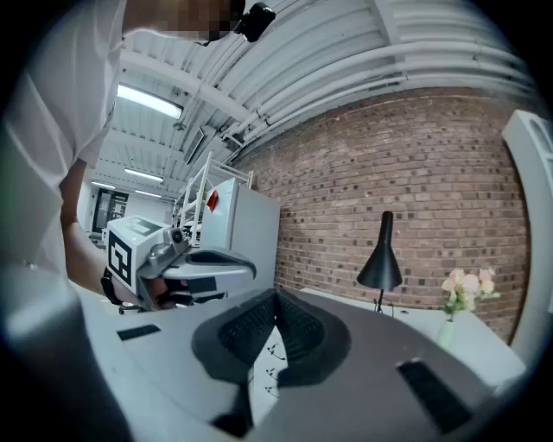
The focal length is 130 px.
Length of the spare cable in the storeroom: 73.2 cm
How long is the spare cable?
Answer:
It's 73.2 cm long.
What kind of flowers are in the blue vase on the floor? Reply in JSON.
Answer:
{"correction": "The flowers are on a white table, not on the floor, and they are pale pink."}
I want to know how far the lamp seen at (x=382, y=264) is from the camera. I need it in centimetres. Use a full sentence.
Answer:
In this image, the depth of the lamp seen at (x=382, y=264) is roughly 31.7 cm.
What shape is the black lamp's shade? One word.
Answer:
Cone
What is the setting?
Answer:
It is an indoor workspace with a brick wall and exposed ceiling pipes.
